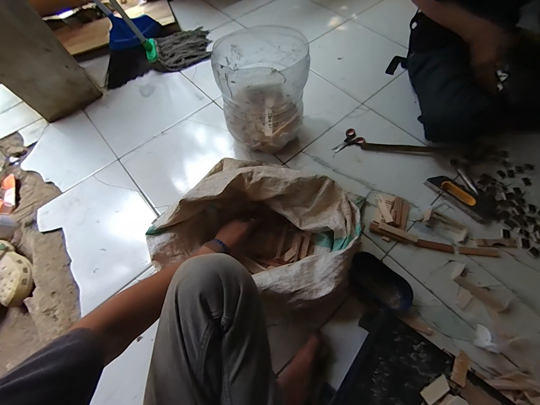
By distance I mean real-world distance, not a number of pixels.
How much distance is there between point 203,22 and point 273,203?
1047 millimetres

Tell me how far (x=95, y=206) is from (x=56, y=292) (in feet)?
0.82

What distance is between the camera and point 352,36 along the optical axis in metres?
1.00

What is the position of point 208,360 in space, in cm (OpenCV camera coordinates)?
(-8.6, 22.0, 32.0)

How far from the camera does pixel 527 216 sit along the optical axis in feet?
2.04

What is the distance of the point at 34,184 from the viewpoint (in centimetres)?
76.9

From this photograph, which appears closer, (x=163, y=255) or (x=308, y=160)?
(x=163, y=255)

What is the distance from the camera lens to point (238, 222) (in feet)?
1.83

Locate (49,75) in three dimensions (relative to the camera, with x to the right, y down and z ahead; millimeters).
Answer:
(-762, -441, 798)

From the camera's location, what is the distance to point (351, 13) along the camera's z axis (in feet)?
3.53

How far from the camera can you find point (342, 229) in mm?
498

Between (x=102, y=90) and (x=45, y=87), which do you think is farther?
(x=102, y=90)

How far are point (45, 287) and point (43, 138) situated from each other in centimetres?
56.4

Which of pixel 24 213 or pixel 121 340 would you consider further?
pixel 24 213

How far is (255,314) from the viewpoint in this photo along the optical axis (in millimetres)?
356

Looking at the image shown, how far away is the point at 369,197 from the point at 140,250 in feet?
2.19

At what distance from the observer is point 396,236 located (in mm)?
619

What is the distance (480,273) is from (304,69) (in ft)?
2.15

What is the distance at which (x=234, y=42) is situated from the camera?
63.6cm

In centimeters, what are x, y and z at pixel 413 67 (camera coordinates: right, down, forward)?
(51.2, -48.0, 82.1)

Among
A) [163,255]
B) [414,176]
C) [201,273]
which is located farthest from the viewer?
[414,176]

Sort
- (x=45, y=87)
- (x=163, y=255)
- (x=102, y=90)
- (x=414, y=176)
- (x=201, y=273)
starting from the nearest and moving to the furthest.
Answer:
1. (x=201, y=273)
2. (x=163, y=255)
3. (x=414, y=176)
4. (x=45, y=87)
5. (x=102, y=90)

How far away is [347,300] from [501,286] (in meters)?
0.35
